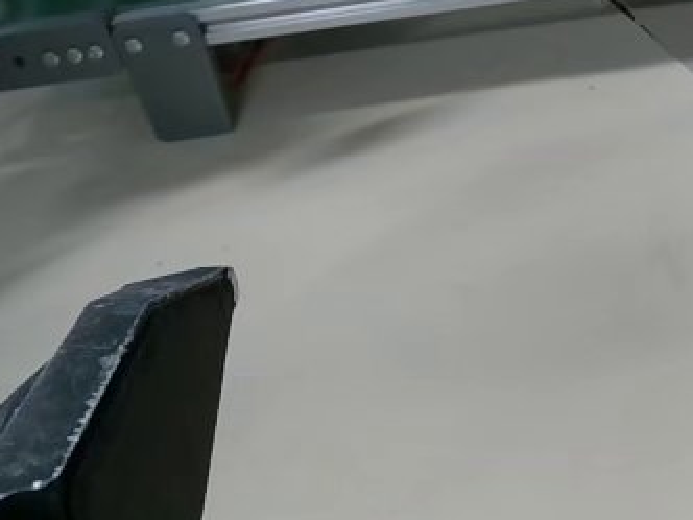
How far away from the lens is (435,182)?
37.6 centimetres

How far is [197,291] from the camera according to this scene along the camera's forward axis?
9.1 cm

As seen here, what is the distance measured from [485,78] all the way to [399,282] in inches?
5.95

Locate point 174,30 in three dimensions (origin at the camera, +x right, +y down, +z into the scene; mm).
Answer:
(-79, -106, 389)

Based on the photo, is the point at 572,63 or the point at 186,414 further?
the point at 572,63

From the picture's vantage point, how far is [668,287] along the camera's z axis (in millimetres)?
306

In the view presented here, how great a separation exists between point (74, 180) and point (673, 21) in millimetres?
325

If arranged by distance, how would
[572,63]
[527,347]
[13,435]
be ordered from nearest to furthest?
[13,435] < [527,347] < [572,63]

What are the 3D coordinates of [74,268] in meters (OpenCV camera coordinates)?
(-0.119, 0.004, 0.376)

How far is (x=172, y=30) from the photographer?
38.9cm

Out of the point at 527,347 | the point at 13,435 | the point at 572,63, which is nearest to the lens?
the point at 13,435

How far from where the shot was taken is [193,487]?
0.283 feet

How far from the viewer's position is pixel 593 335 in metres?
0.30

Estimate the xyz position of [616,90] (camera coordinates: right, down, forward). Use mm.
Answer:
(135, -85, 403)

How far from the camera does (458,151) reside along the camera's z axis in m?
0.39

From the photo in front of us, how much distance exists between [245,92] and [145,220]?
10.2cm

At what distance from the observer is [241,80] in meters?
0.45

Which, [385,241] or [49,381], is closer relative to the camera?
[49,381]

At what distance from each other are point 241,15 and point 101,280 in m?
0.14

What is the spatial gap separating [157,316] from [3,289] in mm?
322

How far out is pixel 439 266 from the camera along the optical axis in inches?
13.25
